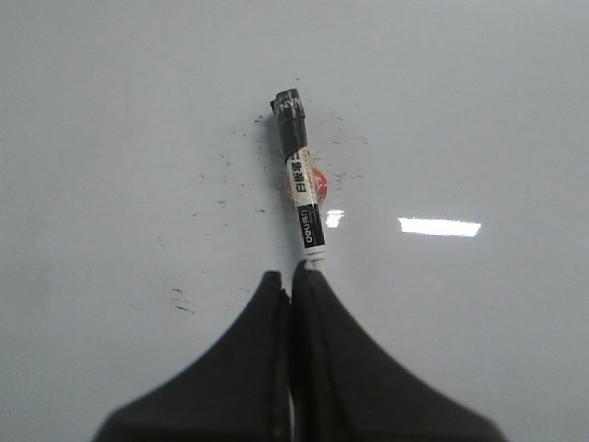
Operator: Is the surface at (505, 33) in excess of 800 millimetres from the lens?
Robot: no
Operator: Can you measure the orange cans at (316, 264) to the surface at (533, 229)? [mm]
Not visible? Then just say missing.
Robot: missing
